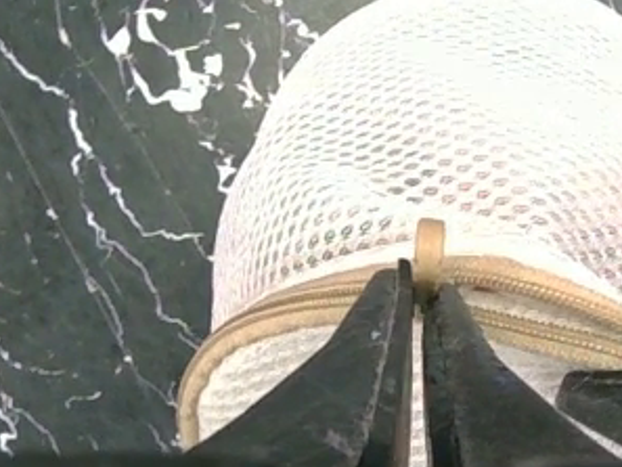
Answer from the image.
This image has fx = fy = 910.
- If I'm looking through this camera, how far away is the point at <593, 350>? Measure in m. Roughly is fine. Just the number.
= 0.15
- Who's closer to the camera, the point at <15, 13> or the point at <357, 149>?
= point at <357, 149>
- distance from camera to the point at <365, 32>? Measure in m. Roughly is fine. Just the number.
= 0.23
- Estimate the distance from the camera to the point at <164, 82>. Measure in m. Roughly is fine. Just the number.
= 0.33
- How much is the distance from the point at <164, 82> to the point at <158, 371>? Measure in m. Roughly is fine. Just the number.
= 0.10
- How far do you reckon the point at <593, 350> is from the point at <101, 118>? Measure in m. Roughly is fine. Just the number.
= 0.23
- I want to know how far the point at <365, 32> is from the point at <357, 149>. Measure in m. Roughly is fine. Just the number.
= 0.05
